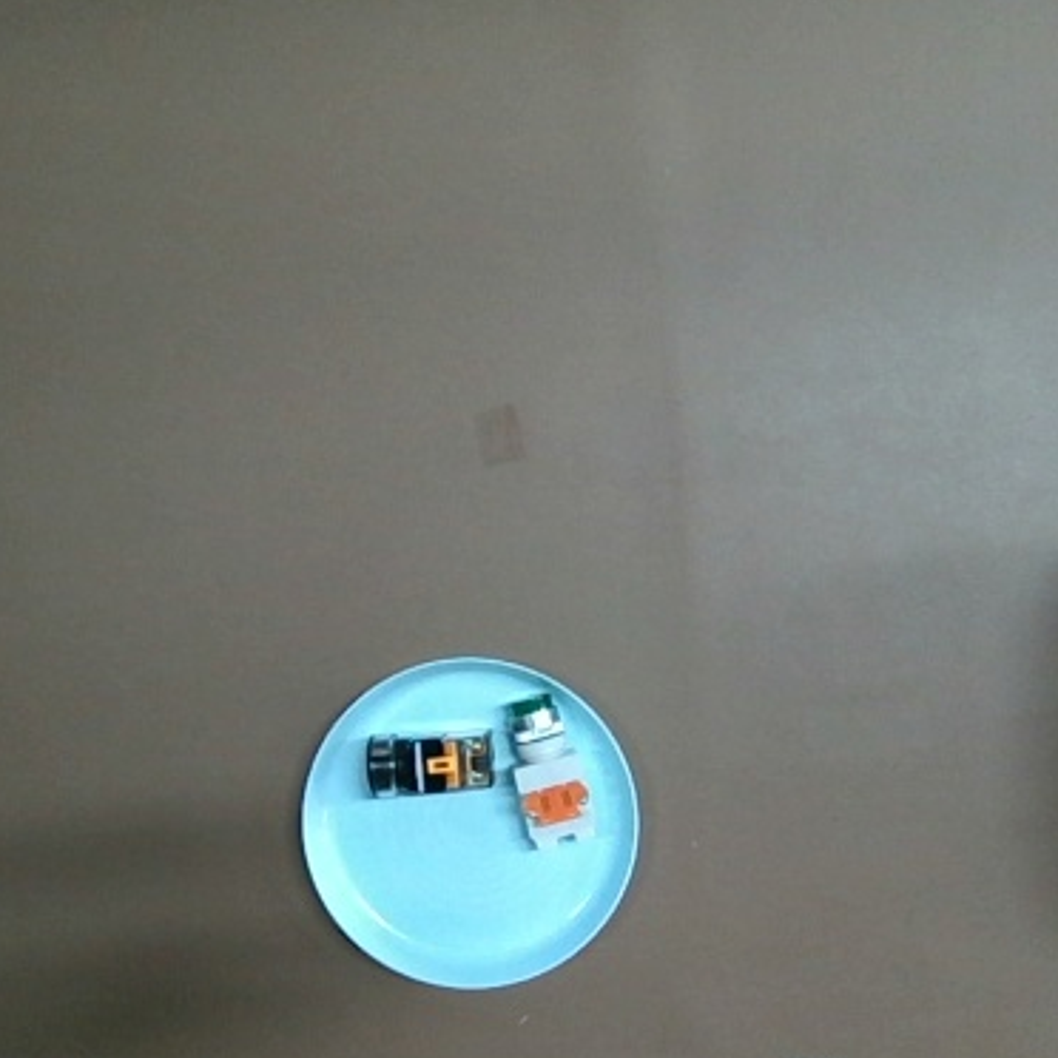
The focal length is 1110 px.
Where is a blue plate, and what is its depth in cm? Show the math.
Position in the image: (436, 883)
Edges: (302, 823), (638, 823)
Apparent size = 638 - 302 = 336 px
Actual size: about 18.5 cm
Distance from the camera = focal length * actual size / apparent size = 1110 * 18.5 / 336 = 61.1 cm
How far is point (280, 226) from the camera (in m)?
0.596
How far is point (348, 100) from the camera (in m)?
0.591
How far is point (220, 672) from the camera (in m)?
0.615
